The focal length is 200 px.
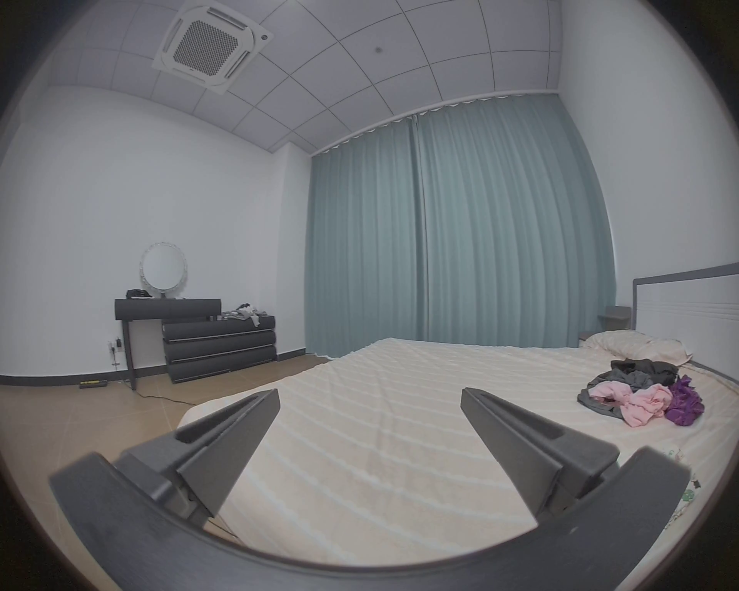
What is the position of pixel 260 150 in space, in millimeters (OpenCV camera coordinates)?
(-1538, -2082, 2243)

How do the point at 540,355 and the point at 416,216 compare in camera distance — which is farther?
the point at 416,216

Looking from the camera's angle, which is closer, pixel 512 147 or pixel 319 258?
pixel 512 147

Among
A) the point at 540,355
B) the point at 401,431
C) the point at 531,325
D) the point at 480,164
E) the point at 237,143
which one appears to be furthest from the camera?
the point at 237,143

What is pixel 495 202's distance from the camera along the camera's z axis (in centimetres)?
148.0

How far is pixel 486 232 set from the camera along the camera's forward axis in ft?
5.016

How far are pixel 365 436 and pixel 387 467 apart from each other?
0.382 feet

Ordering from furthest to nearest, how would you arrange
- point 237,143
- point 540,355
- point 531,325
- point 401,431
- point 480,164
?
point 237,143 → point 480,164 → point 531,325 → point 540,355 → point 401,431

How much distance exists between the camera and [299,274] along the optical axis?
2.505 metres

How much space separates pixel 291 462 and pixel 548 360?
1.234 meters

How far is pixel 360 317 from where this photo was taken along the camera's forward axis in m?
2.133

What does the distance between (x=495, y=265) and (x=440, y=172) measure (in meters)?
1.050

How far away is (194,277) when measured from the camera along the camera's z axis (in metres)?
1.709

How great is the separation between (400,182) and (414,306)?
4.240 ft

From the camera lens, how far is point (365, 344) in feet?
6.881

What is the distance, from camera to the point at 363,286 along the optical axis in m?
2.120

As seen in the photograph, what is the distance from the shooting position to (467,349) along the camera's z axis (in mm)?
1218

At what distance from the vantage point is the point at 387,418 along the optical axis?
0.520 meters

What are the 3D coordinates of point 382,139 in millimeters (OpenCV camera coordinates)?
(166, -1898, 2032)

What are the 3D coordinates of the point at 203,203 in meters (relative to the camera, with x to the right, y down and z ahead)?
(-1.855, -1.040, 1.726)

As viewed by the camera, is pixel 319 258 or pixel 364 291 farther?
pixel 319 258

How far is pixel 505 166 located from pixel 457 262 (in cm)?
105.0

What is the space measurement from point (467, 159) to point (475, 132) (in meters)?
0.369
